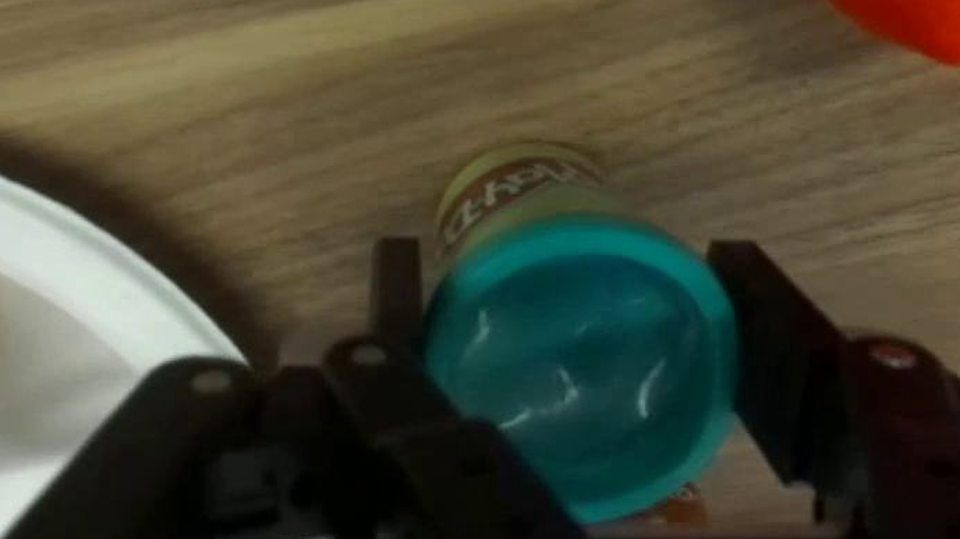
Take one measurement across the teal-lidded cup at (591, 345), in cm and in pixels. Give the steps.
Physical size ≈ 6.8 cm
Edge pixels: (438, 203), (712, 457)
Size in the image = √((712 − 438)² + (457 − 203)²) = 374 px
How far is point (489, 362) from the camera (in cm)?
15.9
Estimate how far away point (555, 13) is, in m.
0.190
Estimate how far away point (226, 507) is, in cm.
11.0
